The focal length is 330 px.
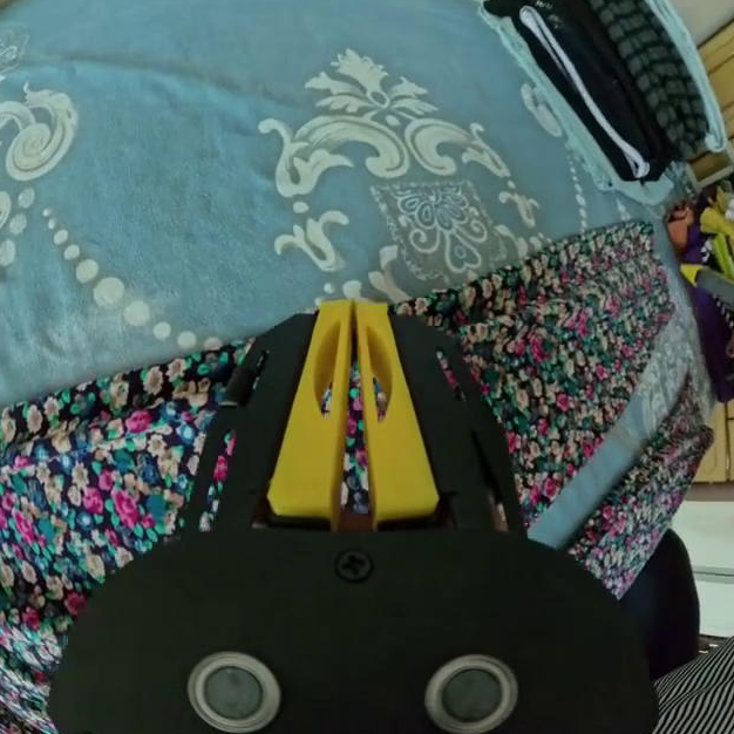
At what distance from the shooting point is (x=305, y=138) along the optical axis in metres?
0.218

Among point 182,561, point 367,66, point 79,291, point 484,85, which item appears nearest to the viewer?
point 182,561

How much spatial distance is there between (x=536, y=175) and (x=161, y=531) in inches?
19.34

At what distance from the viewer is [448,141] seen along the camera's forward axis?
0.276m

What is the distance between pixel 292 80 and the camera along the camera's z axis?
0.708 feet

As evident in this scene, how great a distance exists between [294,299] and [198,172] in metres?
0.118

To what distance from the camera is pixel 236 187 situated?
0.197 meters

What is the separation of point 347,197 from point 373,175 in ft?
0.117

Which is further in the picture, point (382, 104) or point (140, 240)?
point (382, 104)

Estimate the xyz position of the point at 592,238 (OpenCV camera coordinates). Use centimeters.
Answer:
(29.8, -15.5, 35.1)

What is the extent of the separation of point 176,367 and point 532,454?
0.918 feet

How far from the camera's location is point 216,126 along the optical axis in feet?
0.626

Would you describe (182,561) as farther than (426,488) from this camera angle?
No

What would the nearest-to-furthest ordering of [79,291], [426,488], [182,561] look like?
1. [182,561]
2. [426,488]
3. [79,291]

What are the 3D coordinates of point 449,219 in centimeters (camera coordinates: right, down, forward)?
(7.4, -12.6, 26.4)

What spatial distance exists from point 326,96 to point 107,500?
13.76 inches

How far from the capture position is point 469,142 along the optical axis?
288 mm

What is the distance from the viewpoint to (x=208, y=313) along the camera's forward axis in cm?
18.7

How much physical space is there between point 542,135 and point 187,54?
452 millimetres

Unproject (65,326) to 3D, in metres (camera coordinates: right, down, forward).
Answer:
(-0.188, -0.017, 0.151)

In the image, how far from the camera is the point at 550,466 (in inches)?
10.74

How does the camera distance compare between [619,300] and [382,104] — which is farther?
[619,300]

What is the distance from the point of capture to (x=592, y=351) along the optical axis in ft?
1.041
